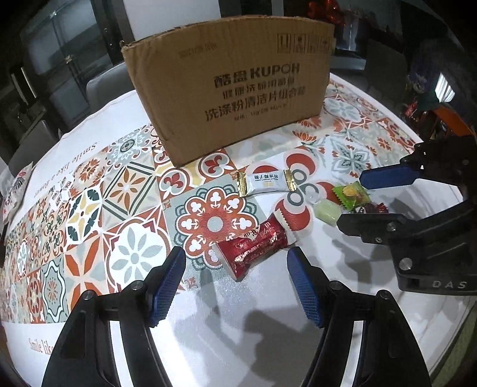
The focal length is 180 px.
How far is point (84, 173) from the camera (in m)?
0.245
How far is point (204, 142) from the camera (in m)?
0.199
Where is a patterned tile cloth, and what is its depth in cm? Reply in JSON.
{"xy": [113, 219], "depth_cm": 18.7}
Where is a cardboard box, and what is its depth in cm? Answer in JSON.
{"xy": [216, 84], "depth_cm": 14.5}
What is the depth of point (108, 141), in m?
0.284
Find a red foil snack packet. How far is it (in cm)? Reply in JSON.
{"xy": [237, 253], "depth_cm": 13.8}
